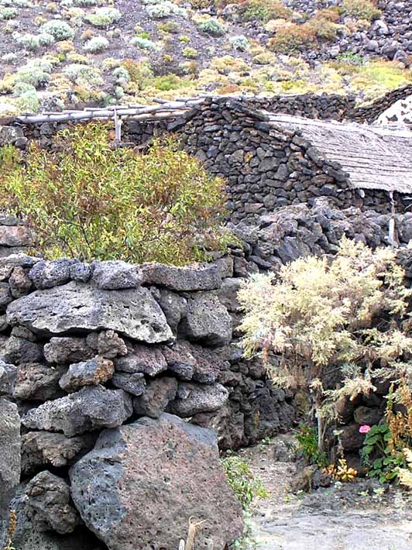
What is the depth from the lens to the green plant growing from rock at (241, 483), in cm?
666.8
